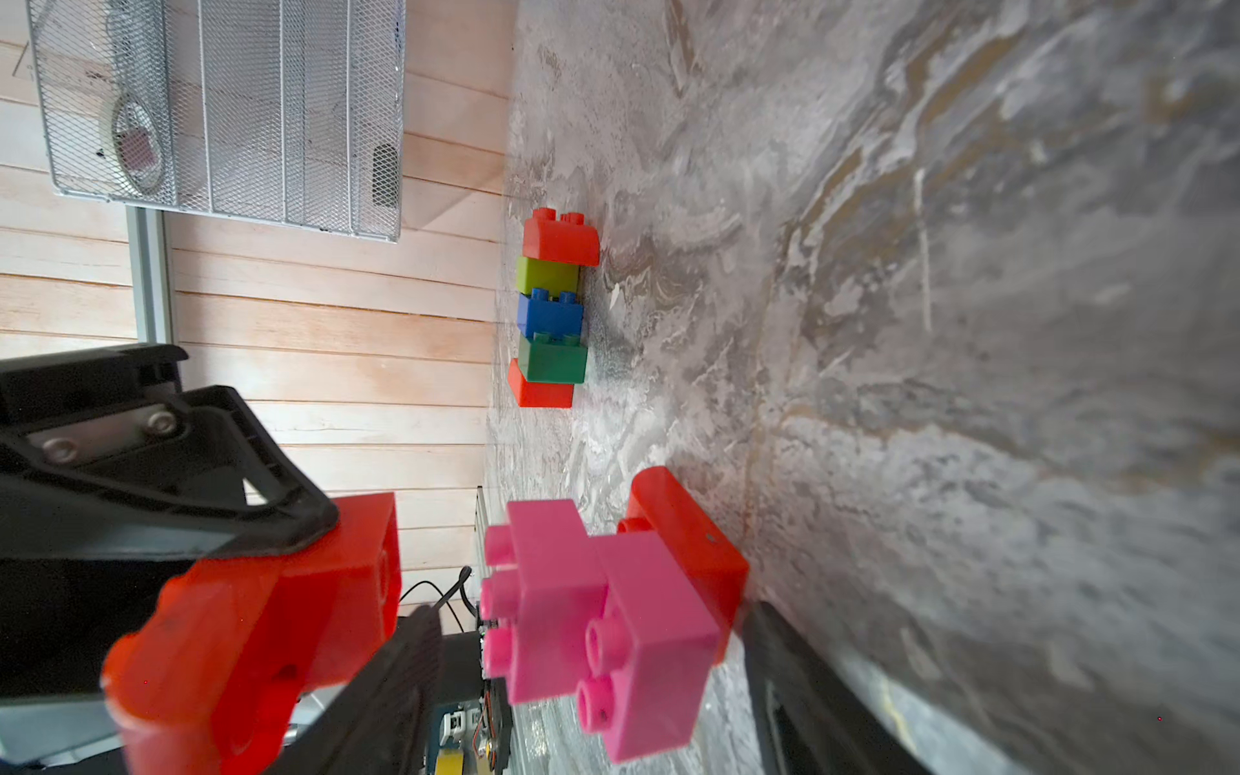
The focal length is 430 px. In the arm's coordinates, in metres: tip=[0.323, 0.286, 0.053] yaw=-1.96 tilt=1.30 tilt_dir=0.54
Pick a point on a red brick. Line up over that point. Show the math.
Red brick: pixel (685, 538)
Going straight down, the gripper lands at: (598, 629)
Error right in the image: about -0.011 m (measured in the arm's xy plane; from this camera angle, the point appears right of the landing spot)
Error up in the image: about 0.015 m
Image right, in the arm's axes = (cos(yaw), sin(yaw)) = (cos(-1.96), sin(-1.96)) = (-0.379, -0.925)
Image up, in the arm's axes = (-sin(yaw), cos(yaw)) = (0.925, -0.379)
Move = error right * image right + error up * image up = -0.011 * (-0.379, -0.925) + 0.015 * (0.925, -0.379) = (0.018, 0.004) m
New position = tip + move = (0.323, 0.286) + (0.018, 0.004) = (0.341, 0.290) m
Distance to move = sqrt(0.018^2 + 0.004^2) = 0.018 m
Lined up already (within 0.02 m)? 0.018 < 0.02, so yes
